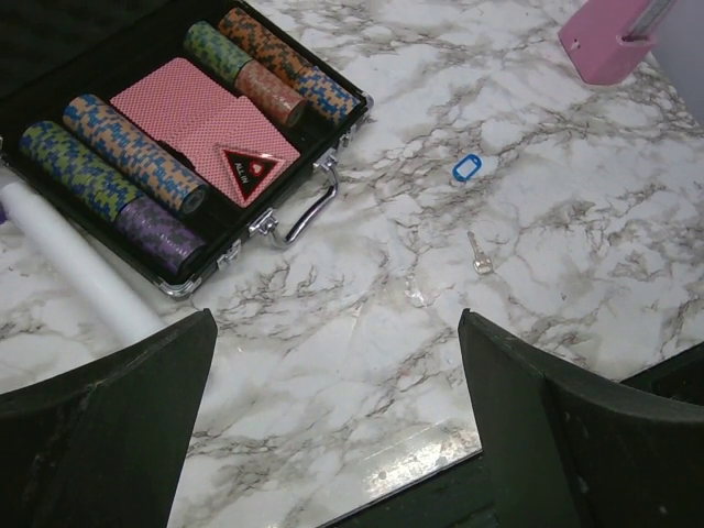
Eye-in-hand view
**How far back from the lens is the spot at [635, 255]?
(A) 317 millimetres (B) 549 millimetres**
B

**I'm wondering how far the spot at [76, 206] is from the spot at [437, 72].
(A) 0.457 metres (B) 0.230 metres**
A

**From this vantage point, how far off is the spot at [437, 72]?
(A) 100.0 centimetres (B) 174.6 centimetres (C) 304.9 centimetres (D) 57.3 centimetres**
D

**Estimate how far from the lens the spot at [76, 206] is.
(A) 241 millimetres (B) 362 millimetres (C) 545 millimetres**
B

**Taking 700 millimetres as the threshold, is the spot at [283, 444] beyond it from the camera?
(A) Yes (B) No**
B

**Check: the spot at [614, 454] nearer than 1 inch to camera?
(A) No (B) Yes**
A

